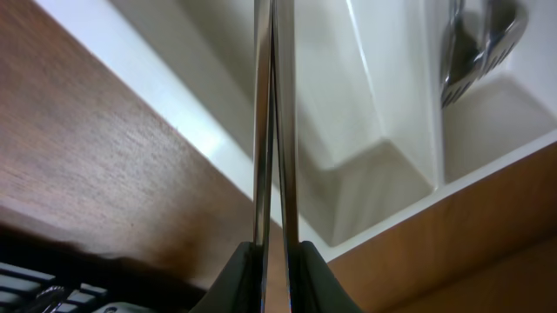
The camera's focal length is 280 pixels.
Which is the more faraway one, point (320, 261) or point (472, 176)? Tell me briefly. Point (472, 176), it's more distant.
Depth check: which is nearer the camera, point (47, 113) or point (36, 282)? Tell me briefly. Point (47, 113), it seems.
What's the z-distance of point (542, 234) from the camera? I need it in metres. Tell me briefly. It's roughly 0.600 m from the lens.
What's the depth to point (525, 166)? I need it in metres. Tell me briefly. 0.350 m from the camera.
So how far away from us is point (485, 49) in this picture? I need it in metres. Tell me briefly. Around 0.176 m.
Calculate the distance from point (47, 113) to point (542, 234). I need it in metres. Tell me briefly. Approximately 0.843 m.
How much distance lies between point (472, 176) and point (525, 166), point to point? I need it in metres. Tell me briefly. Close to 0.211 m.
